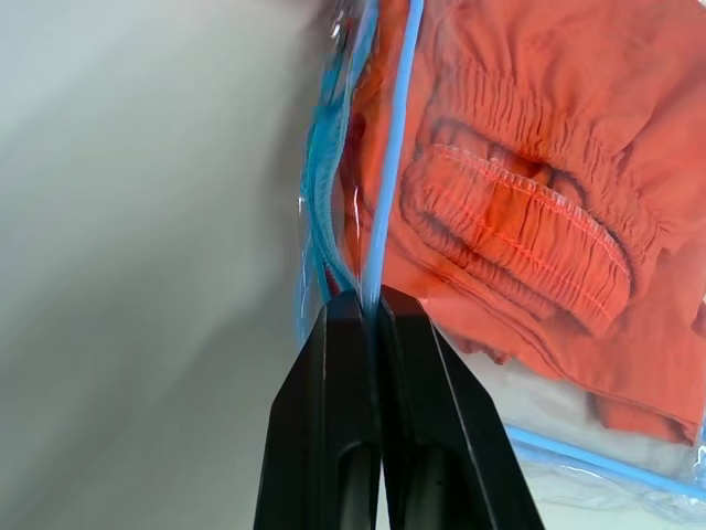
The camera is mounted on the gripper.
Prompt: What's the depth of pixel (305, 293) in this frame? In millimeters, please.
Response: 131 millimeters.

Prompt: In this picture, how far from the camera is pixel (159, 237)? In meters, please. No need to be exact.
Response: 0.13 meters.

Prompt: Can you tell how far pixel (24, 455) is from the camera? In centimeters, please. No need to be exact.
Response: 10 centimeters.

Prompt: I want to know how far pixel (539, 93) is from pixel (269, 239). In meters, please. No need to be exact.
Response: 0.09 meters.

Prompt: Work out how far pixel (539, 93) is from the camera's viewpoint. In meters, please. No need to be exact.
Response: 0.13 meters.

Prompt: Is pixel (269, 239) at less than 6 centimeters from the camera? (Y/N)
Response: N.

